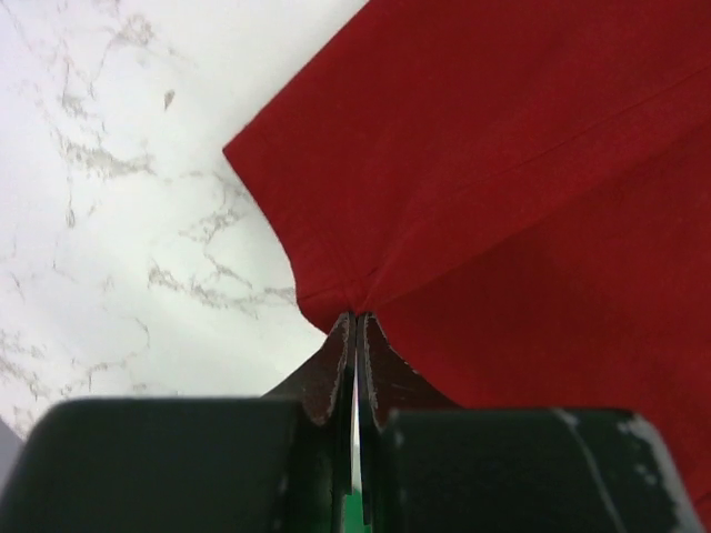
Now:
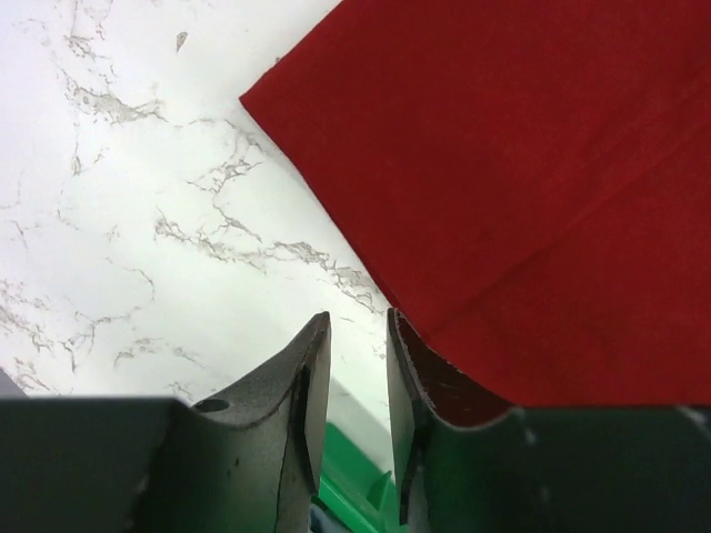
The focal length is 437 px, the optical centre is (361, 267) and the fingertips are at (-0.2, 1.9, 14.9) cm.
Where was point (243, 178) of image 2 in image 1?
[233, 227]
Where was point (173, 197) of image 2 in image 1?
[166, 246]
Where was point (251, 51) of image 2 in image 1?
[233, 105]
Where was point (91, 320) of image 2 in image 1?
[88, 366]
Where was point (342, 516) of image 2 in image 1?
out of view
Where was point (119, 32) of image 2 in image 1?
[109, 92]
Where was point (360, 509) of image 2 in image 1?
out of view
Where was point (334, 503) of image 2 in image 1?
out of view
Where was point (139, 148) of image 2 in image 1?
[131, 201]
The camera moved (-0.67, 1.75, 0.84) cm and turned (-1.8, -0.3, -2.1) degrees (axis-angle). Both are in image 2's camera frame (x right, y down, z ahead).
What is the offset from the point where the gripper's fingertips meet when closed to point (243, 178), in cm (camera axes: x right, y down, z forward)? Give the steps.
Match in image 1: (233, 227)
Lens distortion: small
With the camera's turn undone = (233, 227) rotated by (1.8, 0.3, 2.1) degrees = (237, 209)
Parallax in y = 209 - 178 = 31 px
Pixels from centre = 209 - 267 = -58 px
Depth = (focal length * move down - pixels from centre * move ahead) / parallax = (437 * 1.75 - (-58) * 0.84) / 31 = (764.75 - (-48.72)) / 31 = 813.47 / 31 = 26.2 cm
Right of the camera = (x - centre x) * depth / focal length = (243 - 361) * 26.2 / 437 = -7.1 cm
Down from the camera = (y - centre y) * depth / focal length = (178 - 267) * 26.2 / 437 = -5.3 cm
From the fingertips = (right, down, depth) - fingertips = (-7.1, -5.3, 26.2) - (-0.2, 1.9, 14.9) = (-6.9, -7.2, 11.3) cm
Would the fingertips close on that exact spot? no
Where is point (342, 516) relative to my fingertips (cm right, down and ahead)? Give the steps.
Match in image 1: out of view, so can't triangulate
Depth: about 21.6 cm
Right of the camera: about -1.0 cm
Down from the camera: about 12.5 cm
From the fingertips = (right, down, depth) - fingertips = (-1.0, 12.5, 21.6) - (-0.2, 1.9, 14.9) = (-0.8, 10.6, 6.7) cm
Would the fingertips close on that exact spot? no
